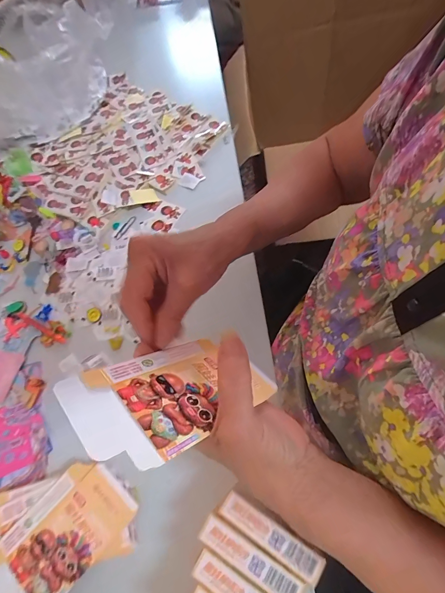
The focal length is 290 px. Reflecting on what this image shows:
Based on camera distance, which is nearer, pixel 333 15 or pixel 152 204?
pixel 152 204

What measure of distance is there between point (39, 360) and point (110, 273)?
0.479 feet

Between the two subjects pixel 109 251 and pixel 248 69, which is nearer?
pixel 109 251

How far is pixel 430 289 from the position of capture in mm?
164

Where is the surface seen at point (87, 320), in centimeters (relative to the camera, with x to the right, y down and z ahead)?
(-18.2, 3.8, 41.3)

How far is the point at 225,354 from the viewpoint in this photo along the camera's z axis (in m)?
0.184

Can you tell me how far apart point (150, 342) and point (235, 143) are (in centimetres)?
43.4

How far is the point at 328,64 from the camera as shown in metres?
0.738

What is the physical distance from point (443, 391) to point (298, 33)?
0.782 meters

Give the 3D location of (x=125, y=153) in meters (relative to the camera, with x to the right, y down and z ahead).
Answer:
(-0.162, -0.238, 0.536)

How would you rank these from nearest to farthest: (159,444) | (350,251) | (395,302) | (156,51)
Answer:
1. (159,444)
2. (395,302)
3. (350,251)
4. (156,51)

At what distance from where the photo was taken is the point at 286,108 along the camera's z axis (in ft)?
2.581

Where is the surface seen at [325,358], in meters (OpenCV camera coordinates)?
(0.095, 0.059, 0.261)

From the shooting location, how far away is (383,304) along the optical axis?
20.8 centimetres

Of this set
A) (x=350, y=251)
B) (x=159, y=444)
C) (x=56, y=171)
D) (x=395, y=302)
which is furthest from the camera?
(x=56, y=171)

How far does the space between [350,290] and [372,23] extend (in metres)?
0.819

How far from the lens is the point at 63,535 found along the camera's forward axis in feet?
0.912

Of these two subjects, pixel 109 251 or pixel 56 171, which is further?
pixel 56 171

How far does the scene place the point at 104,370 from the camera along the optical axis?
0.682ft

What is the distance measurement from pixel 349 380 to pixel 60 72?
0.625 meters

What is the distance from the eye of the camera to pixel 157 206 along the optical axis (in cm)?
49.1

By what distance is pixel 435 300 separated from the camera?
0.160 m

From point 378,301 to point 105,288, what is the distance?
0.348 metres
